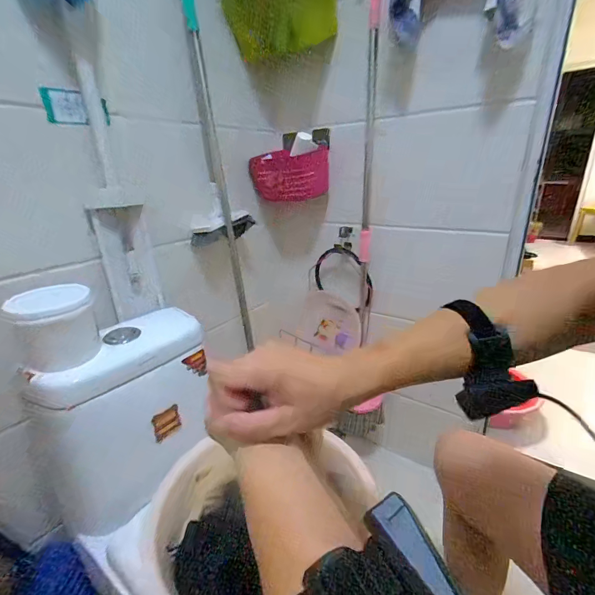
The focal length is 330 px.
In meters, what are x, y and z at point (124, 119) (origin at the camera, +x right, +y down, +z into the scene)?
(-0.423, -0.435, 0.800)

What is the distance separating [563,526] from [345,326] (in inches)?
30.80

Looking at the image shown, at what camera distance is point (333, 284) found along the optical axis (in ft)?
3.847

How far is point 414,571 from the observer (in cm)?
19.5

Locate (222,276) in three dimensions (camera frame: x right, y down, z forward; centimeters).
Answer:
(-24.2, -6.7, 105.6)

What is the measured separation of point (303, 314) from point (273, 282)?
17.1 centimetres

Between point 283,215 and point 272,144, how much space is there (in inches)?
8.93

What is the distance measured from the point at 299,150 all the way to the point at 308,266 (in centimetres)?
39.4

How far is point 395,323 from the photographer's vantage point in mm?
1106

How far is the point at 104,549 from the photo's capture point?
60.5cm

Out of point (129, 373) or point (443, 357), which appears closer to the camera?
point (443, 357)

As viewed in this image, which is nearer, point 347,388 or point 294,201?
point 347,388

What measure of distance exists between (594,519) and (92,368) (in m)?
0.857

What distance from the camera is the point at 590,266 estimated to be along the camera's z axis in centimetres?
33.0

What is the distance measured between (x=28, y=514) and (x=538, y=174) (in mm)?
1327

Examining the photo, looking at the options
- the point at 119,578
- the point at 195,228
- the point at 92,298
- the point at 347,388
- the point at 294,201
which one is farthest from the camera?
the point at 294,201

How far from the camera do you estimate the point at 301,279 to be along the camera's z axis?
3.874 ft

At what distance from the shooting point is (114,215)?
0.755 meters

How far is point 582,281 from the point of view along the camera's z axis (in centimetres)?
33.2

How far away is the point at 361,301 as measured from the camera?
3.677ft

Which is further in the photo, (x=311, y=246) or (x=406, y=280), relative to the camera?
(x=311, y=246)

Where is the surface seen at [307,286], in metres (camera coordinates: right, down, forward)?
(0.035, -0.039, 1.189)

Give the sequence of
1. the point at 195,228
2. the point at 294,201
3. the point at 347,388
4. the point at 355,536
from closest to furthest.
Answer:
the point at 355,536 → the point at 347,388 → the point at 195,228 → the point at 294,201
